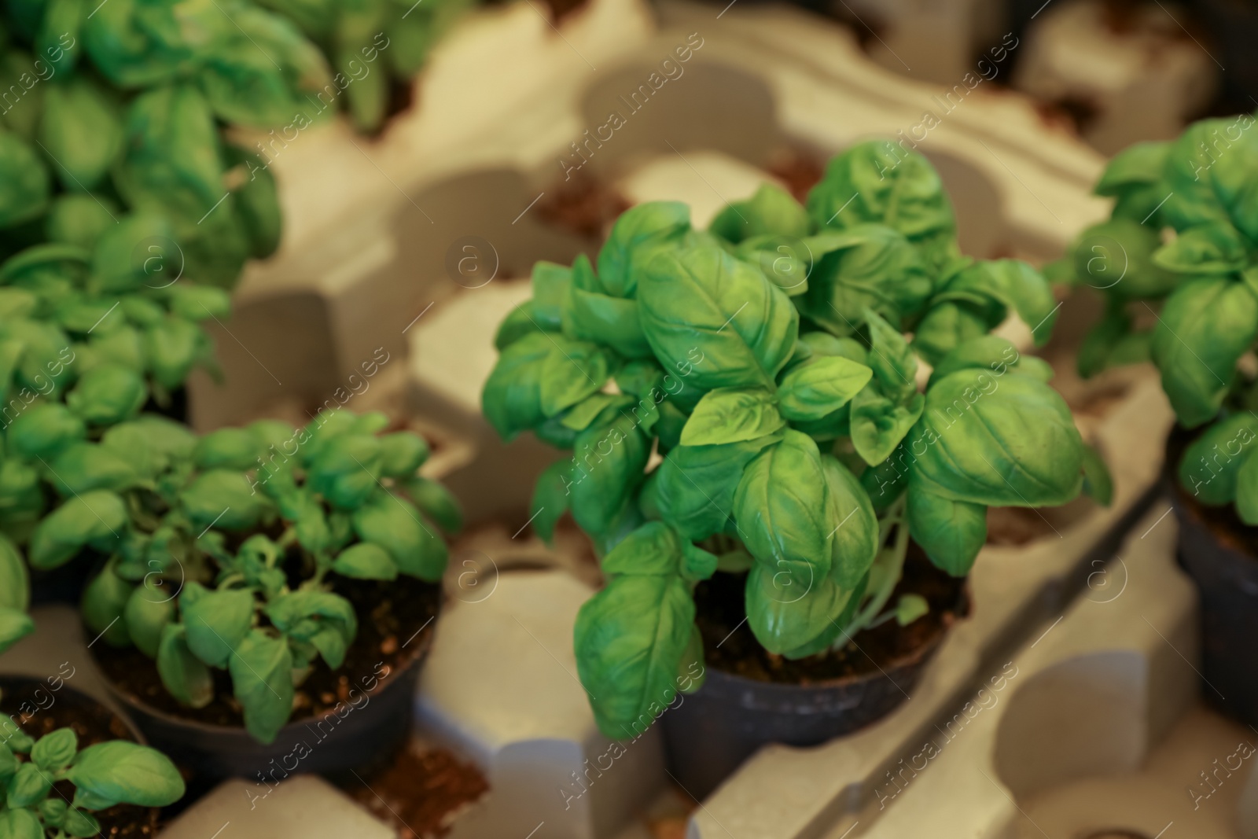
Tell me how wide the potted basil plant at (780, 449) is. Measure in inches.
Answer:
7.8 inches
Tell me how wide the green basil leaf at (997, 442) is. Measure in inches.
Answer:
1.9 inches
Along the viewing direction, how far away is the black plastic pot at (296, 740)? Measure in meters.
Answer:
0.643 meters
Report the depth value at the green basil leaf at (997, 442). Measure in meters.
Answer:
0.579 meters
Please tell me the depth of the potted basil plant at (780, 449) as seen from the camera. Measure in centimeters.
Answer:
57.6 centimeters
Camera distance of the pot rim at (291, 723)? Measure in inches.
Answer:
25.0 inches
